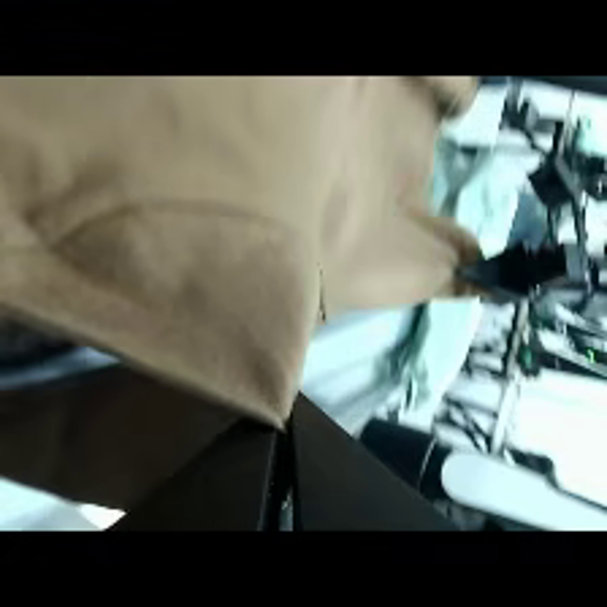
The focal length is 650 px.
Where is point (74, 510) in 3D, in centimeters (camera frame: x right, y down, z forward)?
(-9.5, 9.0, 29.6)

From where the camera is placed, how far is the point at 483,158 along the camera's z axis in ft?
2.935

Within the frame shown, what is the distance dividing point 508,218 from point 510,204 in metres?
0.022

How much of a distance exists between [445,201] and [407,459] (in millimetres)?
376

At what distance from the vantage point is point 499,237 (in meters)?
0.957

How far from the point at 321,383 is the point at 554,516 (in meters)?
0.234

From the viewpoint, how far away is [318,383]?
0.562 m

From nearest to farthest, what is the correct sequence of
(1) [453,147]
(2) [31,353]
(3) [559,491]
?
(2) [31,353]
(3) [559,491]
(1) [453,147]

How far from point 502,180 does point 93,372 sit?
2.632 ft

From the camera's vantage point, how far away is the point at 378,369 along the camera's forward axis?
0.748m

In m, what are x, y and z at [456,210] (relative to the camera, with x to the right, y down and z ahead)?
(0.231, -0.138, 0.867)

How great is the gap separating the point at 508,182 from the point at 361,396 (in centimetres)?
45.8

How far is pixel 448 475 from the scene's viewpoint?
0.615 metres

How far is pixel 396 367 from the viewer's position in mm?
830

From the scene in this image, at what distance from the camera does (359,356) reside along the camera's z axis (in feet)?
2.160

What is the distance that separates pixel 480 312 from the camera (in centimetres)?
93.8

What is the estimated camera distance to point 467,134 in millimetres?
845

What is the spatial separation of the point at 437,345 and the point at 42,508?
663 mm

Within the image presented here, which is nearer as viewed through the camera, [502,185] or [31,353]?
[31,353]

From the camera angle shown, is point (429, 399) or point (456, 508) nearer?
point (456, 508)

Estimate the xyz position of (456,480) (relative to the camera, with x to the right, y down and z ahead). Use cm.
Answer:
(16.3, 15.7, 60.9)

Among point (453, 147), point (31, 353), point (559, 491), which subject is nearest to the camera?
point (31, 353)
